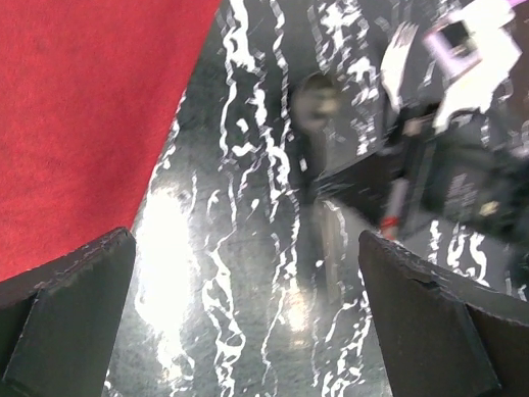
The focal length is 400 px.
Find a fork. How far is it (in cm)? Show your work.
Position in the image: (391, 70)
Endpoints: (388, 98), (403, 22)
Size in the image = sqrt((403 - 388)^2 + (98 - 22)^2) = 77 px
Physical size: about 8.3 cm
Distance = focal length * physical size / size in the image = 400 * 8.3 / 77 = 43.1 cm
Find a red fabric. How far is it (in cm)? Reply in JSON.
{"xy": [64, 40], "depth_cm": 27.6}
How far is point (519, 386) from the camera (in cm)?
6.4
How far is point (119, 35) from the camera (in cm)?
29.1
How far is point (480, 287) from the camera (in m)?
0.092
